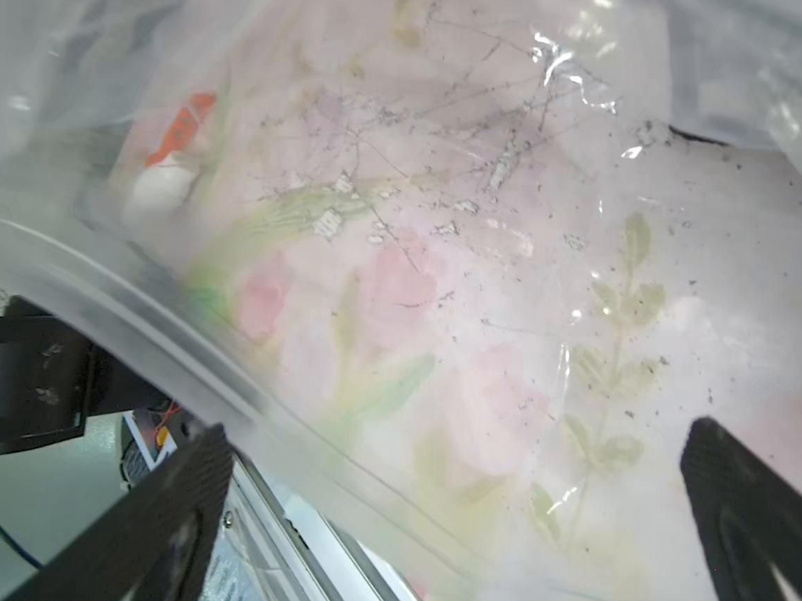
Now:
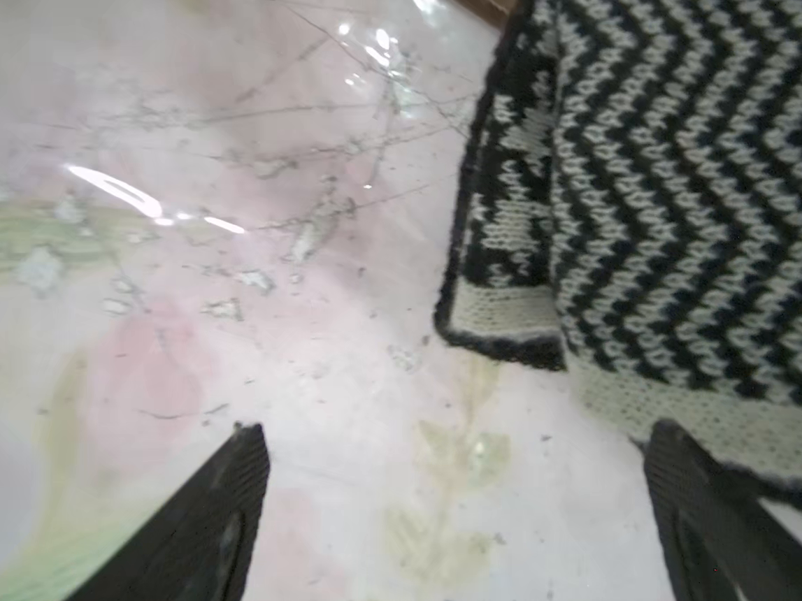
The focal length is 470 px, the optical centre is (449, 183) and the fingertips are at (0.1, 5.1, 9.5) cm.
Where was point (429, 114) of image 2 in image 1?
[578, 74]
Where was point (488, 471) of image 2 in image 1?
[649, 312]
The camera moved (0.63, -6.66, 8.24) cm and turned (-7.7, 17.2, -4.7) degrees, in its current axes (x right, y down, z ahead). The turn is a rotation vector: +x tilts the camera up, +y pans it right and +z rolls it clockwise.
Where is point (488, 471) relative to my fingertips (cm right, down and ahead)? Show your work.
Match in image 1: (649, 312)
Lens distortion: small
Without the rotation = (649, 312) rotated by (7.7, -17.2, 4.7) degrees = (487, 248)
Shift in y = 248 - 471 = -223 px
Pixels from centre = 248 - 183 = 65 px
Depth = (focal length × move down - pixels from centre × move ahead) / shift = (470 × (-6.66) - 65 × 8.24) / (-223) = (-3130.2 - 535.6) / (-223) = -3665.8 / (-223) = 16.4 cm
Right of the camera ≈ 1.4 cm
Down from the camera ≈ 9.4 cm
From the fingertips = (right, down, depth) - fingertips = (1.4, 9.4, 16.4) - (0.1, 5.1, 9.5) = (1.3, 4.3, 6.9) cm
Between the fingers? no
